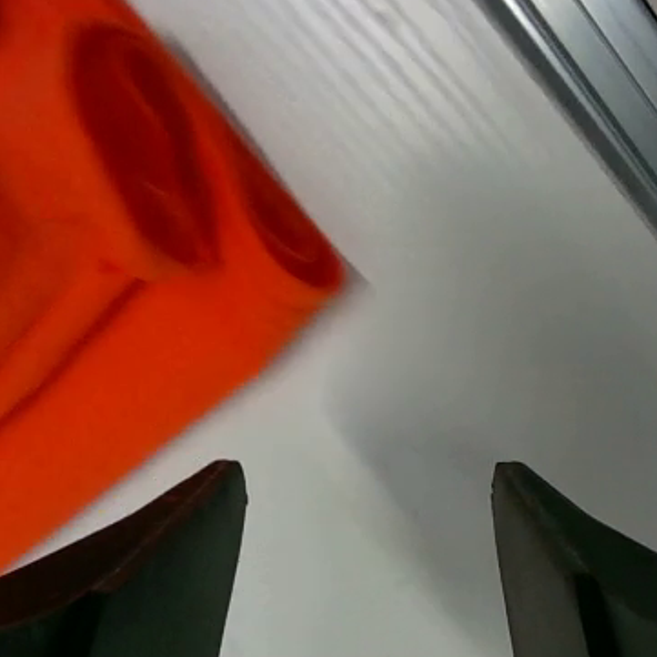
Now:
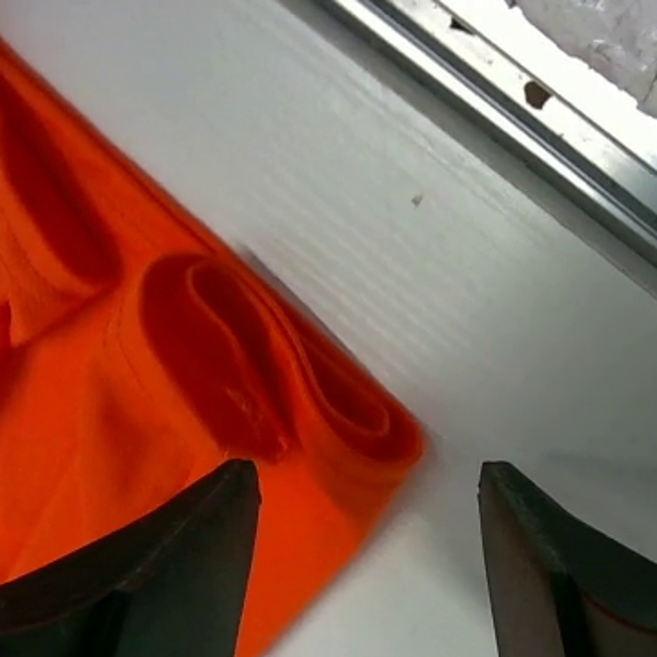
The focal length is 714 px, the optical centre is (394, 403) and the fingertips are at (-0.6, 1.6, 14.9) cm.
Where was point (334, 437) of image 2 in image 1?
[266, 261]
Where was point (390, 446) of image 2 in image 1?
[313, 273]
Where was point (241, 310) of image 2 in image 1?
[171, 106]
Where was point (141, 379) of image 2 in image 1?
[48, 166]
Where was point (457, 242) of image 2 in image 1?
[418, 72]
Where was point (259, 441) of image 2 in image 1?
[175, 246]
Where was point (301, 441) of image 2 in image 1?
[223, 257]
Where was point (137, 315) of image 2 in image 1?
[60, 94]
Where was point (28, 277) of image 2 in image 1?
out of view
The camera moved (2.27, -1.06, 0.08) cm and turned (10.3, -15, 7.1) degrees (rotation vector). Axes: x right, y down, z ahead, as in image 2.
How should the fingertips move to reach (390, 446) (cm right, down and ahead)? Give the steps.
In image 1: (313, 273)
Lens distortion: small
Without the rotation = (313, 273) rotated by (-10.3, 15, -7.1) degrees = (494, 402)
Parallax in x = 494 - 390 = 104 px
Pixels from centre = 494 - 394 = 100 px
Depth = (focal length * move right - pixels from centre * move ahead) / parallax = (714 * 2.27 - 100 * 0.08) / 104 = (1620.78 - 8) / 104 = 1612.78 / 104 = 15.5 cm
Right of the camera = (x - centre x) * depth / focal length = (390 - 394) * 15.5 / 714 = -0.1 cm
Down from the camera = (y - centre y) * depth / focal length = (446 - 403) * 15.5 / 714 = 0.9 cm
From the fingertips = (right, down, depth) - fingertips = (-0.1, 0.9, 15.5) - (-0.6, 1.6, 14.9) = (0.5, -0.7, 0.6) cm
Between the fingers? maybe
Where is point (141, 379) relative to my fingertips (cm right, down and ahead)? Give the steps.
In image 1: (48, 166)
Lens distortion: small
Without the rotation = (48, 166) rotated by (-10.3, 15, -7.1) degrees = (250, 344)
Parallax in x = 250 - 141 = 109 px
Pixels from centre = 250 - 394 = -144 px
Depth = (focal length * move right - pixels from centre * move ahead) / parallax = (714 * 2.27 - (-144) * 0.08) / 109 = (1620.78 - (-11.52)) / 109 = 1632.3 / 109 = 15.0 cm
Right of the camera = (x - centre x) * depth / focal length = (141 - 394) * 15.0 / 714 = -5.3 cm
Down from the camera = (y - centre y) * depth / focal length = (379 - 403) * 15.0 / 714 = -0.5 cm
From the fingertips = (right, down, depth) - fingertips = (-5.3, -0.5, 15.0) - (-0.6, 1.6, 14.9) = (-4.7, -2.1, 0.1) cm
Between the fingers? no
